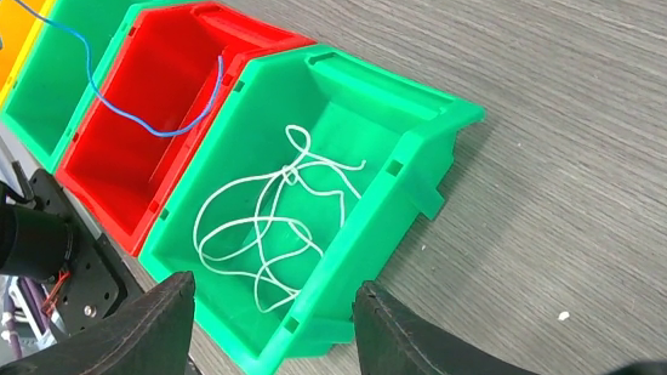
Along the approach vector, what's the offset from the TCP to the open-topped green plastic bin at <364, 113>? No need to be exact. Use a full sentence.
The approach depth from the fingertips to the open-topped green plastic bin at <364, 113> is about 17 cm.
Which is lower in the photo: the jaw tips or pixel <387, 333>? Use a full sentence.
In the photo, pixel <387, 333> appears lower than the jaw tips.
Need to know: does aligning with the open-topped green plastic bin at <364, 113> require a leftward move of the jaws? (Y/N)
N
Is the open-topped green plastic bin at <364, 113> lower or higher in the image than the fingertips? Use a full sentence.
In the image, the open-topped green plastic bin at <364, 113> appears higher than the fingertips.
